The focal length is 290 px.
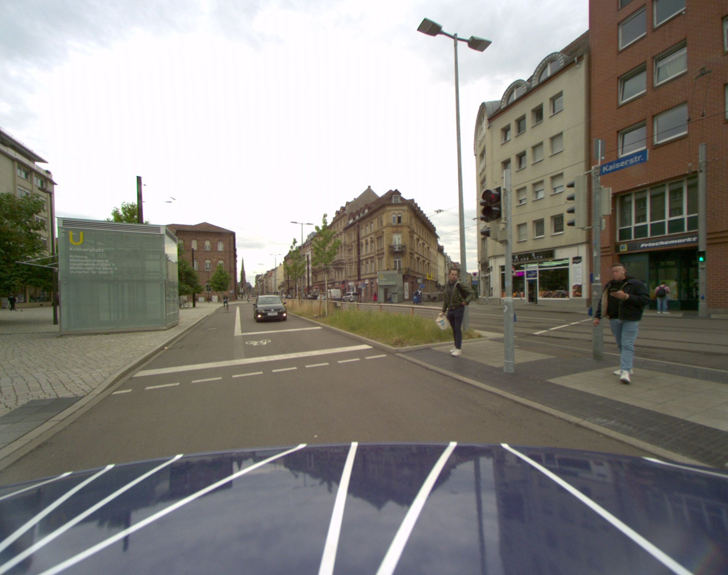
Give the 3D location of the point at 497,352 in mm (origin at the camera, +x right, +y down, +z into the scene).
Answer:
(3269, 1610, 7238)

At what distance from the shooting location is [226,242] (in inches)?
2735

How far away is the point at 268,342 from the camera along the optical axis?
389 inches

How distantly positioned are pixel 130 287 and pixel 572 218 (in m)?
14.6

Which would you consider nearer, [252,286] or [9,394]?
[9,394]

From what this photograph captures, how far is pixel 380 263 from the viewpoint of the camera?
49607 mm

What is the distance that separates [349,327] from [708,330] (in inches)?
505

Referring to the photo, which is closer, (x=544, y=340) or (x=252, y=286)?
(x=544, y=340)

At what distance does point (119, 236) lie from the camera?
11.3 m

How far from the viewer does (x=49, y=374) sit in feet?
19.8

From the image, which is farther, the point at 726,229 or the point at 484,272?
the point at 484,272

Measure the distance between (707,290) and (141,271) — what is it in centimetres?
2661

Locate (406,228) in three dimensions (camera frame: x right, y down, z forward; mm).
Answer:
(6594, -9248, 46702)

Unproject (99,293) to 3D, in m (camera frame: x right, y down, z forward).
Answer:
(-10.23, 0.25, 10.97)

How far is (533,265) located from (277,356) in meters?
23.6

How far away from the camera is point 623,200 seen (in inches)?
760

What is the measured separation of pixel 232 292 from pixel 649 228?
70.8m

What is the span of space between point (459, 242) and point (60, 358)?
11420mm

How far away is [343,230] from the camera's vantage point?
66.3m

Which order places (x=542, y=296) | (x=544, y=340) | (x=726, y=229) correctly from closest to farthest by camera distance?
(x=544, y=340)
(x=726, y=229)
(x=542, y=296)

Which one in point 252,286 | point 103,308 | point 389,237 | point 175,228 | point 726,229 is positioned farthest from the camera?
point 252,286

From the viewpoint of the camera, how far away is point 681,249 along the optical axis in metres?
16.7

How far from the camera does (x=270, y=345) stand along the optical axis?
30.4ft
